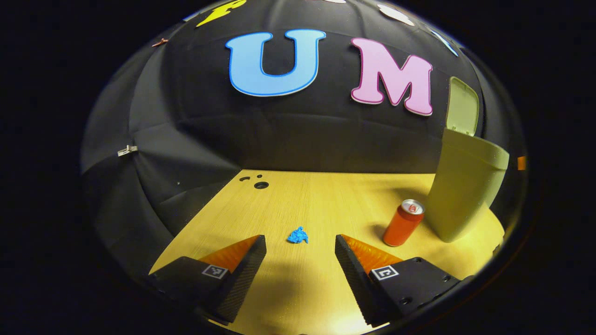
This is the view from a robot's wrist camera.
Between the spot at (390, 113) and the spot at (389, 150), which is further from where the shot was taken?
Comparing the spot at (390, 113) and the spot at (389, 150), the more distant object is the spot at (389, 150).

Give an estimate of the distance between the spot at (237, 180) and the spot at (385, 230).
The estimated distance from the spot at (385, 230) to the spot at (237, 180) is 21.2 inches.

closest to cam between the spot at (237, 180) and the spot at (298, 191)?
Of the spot at (237, 180) and the spot at (298, 191), nearest the camera position is the spot at (298, 191).

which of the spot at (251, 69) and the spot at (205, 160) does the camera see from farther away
Comparing how far the spot at (251, 69) and the spot at (205, 160) are from the camera, the farther is the spot at (205, 160).

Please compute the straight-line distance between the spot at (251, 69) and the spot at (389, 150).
The Euclidean distance from the spot at (251, 69) to the spot at (389, 150) measures 23.3 inches.

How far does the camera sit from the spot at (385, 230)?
The spot at (385, 230) lies at roughly 11.8 inches from the camera.

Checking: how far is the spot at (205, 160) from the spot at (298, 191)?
Straight-line distance, the spot at (205, 160) to the spot at (298, 191): 16.6 inches.

